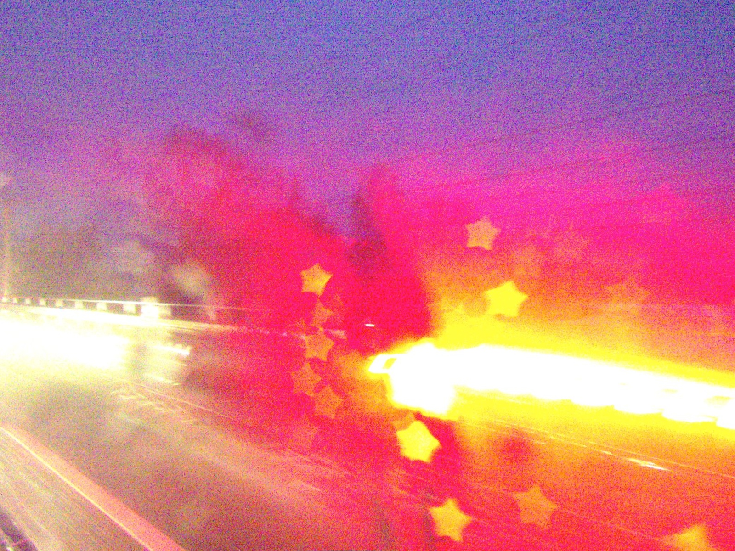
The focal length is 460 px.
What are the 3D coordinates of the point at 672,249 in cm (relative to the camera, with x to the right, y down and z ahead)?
(136, -12, 211)

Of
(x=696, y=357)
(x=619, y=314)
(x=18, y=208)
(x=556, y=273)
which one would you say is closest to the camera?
(x=696, y=357)

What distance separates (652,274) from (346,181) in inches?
57.6

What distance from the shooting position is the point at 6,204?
28543 millimetres

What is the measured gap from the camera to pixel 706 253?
2055 millimetres

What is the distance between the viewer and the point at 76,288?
6531 centimetres

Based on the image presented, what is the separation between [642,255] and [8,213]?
3609 cm

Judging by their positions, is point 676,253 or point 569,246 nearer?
point 676,253

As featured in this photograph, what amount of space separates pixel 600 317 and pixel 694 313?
339 millimetres

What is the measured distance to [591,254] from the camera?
2.33 meters

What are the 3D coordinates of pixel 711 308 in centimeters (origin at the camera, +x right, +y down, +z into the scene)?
(139, 13, 192)

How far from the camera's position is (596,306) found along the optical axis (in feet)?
8.08

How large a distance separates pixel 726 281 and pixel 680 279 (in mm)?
154

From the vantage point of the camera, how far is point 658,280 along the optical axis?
208 centimetres

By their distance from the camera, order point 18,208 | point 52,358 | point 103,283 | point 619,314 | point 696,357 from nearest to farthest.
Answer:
point 696,357
point 619,314
point 52,358
point 18,208
point 103,283

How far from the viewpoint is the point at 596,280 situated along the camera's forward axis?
2151mm

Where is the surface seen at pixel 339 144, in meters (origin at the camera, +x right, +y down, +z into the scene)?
(-0.13, -0.58, 2.07)

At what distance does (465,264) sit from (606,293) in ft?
3.73

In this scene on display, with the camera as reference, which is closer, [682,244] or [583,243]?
[682,244]

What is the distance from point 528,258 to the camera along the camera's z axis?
96.3 inches

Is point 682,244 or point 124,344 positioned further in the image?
point 124,344

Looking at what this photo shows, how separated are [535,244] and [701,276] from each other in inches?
27.4

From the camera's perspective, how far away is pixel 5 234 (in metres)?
28.4
